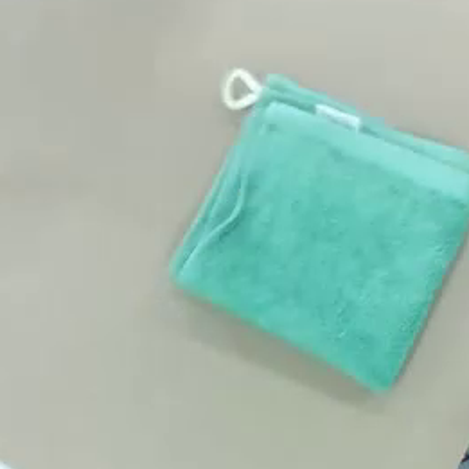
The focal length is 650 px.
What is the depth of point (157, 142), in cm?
48.3
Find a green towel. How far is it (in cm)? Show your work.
Pixel: (331, 223)
Opposite edges: (222, 167), (442, 282)
Size in the image = √((442 − 222)² + (282 − 167)²) = 248 px
Real size ≈ 17.8 cm
Distance = focal length × real size ÷ size in the image = 650 × 17.8 ÷ 248 = 46.7 cm
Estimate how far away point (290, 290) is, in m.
0.449
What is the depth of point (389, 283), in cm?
44.6
